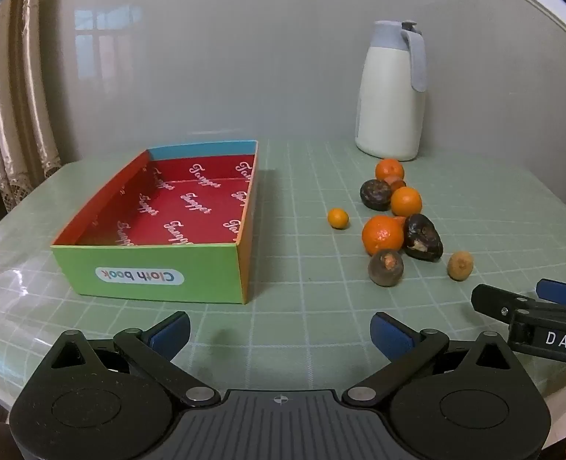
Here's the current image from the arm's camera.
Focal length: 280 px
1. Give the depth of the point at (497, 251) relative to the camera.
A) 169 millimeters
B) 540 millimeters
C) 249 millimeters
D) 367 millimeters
C
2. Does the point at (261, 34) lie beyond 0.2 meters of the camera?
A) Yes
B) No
A
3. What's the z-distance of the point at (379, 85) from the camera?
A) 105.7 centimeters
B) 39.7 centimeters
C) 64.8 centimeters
B
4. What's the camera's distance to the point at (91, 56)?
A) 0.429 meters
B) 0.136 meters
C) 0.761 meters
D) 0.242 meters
A
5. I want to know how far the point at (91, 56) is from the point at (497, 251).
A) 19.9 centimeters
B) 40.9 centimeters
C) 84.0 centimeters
C
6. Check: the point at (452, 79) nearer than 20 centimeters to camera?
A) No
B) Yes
A
